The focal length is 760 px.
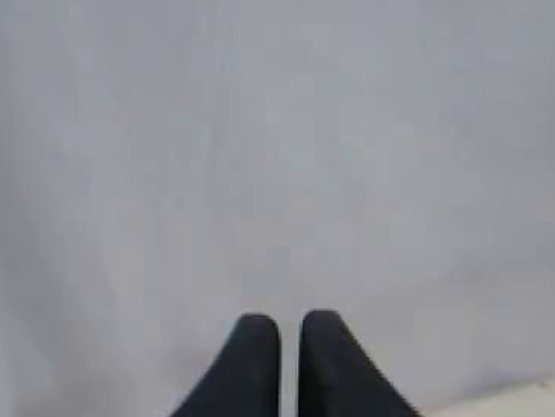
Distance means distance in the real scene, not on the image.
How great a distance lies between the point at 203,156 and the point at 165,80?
0.079 m

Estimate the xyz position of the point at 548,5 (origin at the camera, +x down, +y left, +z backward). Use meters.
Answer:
(-0.180, -0.240, -0.676)

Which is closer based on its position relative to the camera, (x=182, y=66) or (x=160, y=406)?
(x=182, y=66)

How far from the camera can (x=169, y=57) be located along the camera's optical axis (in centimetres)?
69.6

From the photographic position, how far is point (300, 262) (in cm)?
73.6

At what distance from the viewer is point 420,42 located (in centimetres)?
68.8

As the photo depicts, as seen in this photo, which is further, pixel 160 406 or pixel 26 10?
pixel 160 406

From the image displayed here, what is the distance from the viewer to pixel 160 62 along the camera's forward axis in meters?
0.697

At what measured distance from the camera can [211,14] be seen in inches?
26.99

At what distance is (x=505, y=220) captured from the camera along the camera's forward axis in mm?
720

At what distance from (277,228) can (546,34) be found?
0.301 meters

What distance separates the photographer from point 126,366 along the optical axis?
0.764 m

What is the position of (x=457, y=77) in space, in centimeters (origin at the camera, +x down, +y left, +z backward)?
(-12.0, -16.4, -69.4)

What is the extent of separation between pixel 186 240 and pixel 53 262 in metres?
0.134

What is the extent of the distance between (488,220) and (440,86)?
5.30 inches

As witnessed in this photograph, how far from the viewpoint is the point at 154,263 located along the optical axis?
74.2cm

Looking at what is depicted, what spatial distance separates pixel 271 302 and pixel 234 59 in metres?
0.237

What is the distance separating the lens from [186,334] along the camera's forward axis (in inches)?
29.73

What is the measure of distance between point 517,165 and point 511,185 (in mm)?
19

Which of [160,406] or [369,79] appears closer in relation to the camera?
[369,79]

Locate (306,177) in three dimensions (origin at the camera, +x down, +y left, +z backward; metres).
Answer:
(-0.029, -0.028, -0.719)
